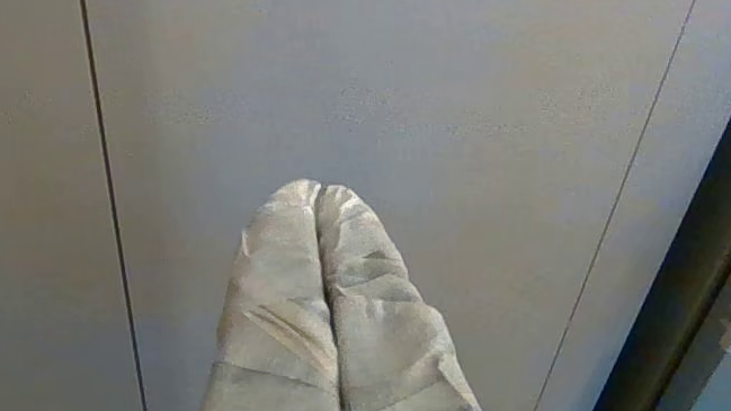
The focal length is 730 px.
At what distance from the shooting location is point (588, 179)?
2.571 feet

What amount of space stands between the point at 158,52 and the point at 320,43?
0.149 meters

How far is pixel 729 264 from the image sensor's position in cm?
74.3

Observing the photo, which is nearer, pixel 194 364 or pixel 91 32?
pixel 91 32

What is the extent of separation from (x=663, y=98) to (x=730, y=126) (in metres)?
0.073

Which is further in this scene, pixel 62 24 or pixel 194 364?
pixel 194 364

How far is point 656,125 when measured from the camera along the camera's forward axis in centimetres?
75.2

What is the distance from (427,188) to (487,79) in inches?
5.08

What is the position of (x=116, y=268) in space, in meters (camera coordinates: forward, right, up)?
(0.813, -0.292, -0.073)

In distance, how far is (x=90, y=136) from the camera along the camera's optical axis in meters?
0.705

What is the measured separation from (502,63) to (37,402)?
2.480 feet

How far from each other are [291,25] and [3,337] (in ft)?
1.836

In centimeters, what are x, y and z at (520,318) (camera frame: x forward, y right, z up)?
(90.0, 17.8, -13.5)

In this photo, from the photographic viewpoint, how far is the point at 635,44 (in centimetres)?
69.9

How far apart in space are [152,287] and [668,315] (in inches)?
22.64

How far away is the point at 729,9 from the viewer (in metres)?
0.689

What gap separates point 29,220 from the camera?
763mm

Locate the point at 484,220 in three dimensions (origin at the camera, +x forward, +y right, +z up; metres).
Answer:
(0.804, 0.120, -0.017)

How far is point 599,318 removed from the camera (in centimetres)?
91.1

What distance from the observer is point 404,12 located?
0.658 m
